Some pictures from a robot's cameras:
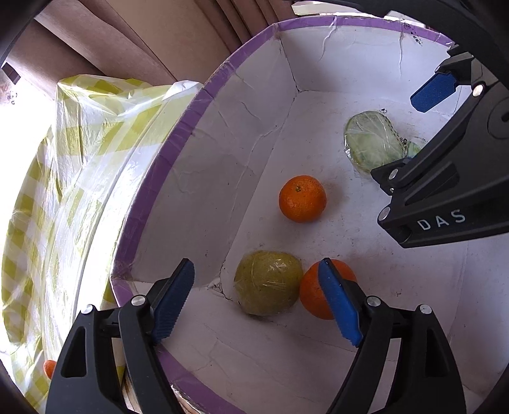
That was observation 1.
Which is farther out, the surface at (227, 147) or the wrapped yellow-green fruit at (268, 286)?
the surface at (227, 147)
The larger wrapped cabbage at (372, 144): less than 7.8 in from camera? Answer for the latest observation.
yes
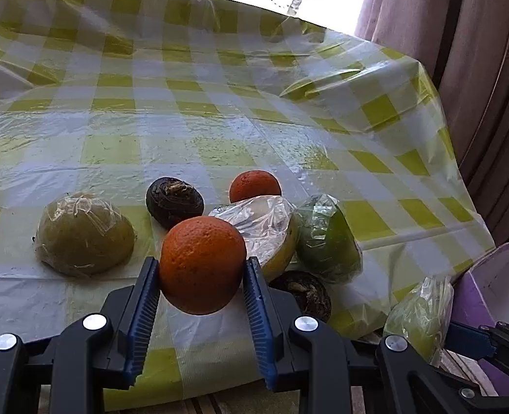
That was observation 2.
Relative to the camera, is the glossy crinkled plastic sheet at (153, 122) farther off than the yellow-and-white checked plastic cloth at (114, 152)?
yes
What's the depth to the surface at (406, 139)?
18.6 in
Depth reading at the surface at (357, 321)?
7.1 in
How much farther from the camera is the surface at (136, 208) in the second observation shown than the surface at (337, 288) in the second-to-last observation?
4.9 in
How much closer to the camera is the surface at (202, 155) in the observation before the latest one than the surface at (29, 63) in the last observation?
7.4 in
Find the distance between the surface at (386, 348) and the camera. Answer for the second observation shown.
2.8 in
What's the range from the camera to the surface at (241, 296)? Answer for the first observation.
5.7 in
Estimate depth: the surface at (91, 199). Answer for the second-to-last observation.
6.1 in
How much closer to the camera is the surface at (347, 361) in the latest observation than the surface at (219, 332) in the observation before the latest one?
1.5 in
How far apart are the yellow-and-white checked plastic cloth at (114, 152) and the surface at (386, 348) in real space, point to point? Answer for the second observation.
10.3 in
